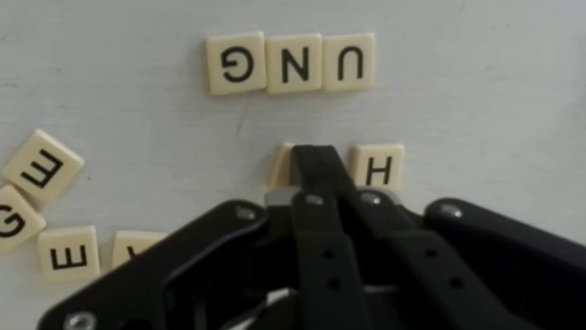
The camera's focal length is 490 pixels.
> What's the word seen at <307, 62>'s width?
0.7 inches
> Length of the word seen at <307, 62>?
2.2 inches
